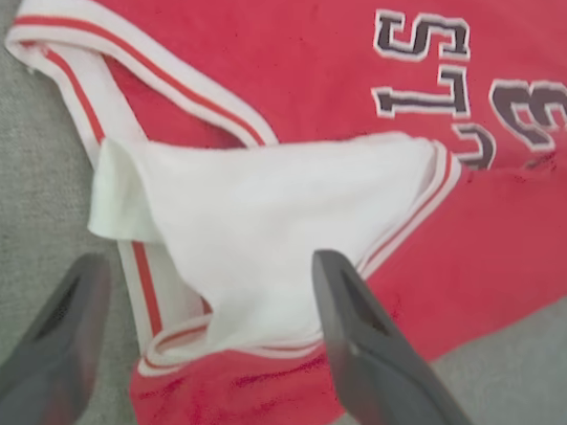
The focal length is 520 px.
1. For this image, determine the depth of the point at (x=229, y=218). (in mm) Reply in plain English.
The point at (x=229, y=218) is at a depth of 151 mm.
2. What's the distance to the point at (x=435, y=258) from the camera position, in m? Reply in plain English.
The depth of the point at (x=435, y=258) is 0.222 m.
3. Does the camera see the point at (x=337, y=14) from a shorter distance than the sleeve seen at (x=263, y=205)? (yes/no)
No.
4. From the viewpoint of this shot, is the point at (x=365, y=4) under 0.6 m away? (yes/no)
Yes.
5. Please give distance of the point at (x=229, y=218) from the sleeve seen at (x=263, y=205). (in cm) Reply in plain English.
A straight line from the point at (x=229, y=218) to the sleeve seen at (x=263, y=205) would be 1.3 cm long.
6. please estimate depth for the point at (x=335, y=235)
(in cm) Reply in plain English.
Measured from the camera, the point at (x=335, y=235) is 17.5 cm away.
